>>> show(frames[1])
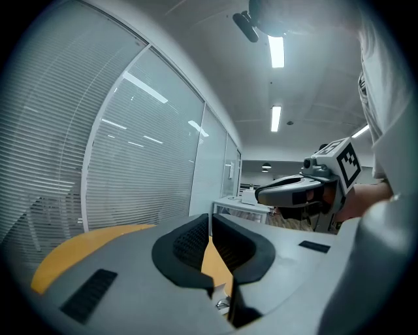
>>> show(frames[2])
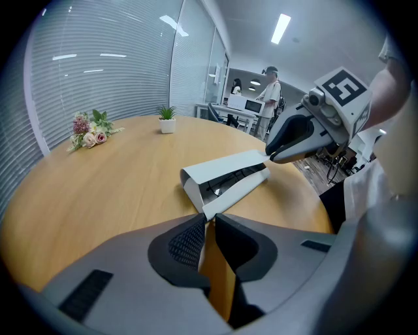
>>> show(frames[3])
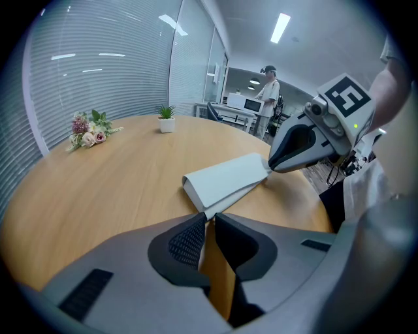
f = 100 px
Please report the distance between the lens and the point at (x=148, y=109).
2.4 feet.

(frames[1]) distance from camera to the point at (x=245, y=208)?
5.2 feet.

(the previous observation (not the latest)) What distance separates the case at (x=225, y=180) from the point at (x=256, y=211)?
0.2 feet.

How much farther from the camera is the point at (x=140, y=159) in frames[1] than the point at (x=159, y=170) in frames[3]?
1.8 feet.

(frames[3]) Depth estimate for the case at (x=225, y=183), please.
0.4 feet.

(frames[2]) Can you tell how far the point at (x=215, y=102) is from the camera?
8.2 feet.

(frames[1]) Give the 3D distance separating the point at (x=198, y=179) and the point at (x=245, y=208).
3.2 feet.

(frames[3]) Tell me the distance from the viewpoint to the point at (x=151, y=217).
0.3 feet.

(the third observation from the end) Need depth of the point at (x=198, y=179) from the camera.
4.8 feet.

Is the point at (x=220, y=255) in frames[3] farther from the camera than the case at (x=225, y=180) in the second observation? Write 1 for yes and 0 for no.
0

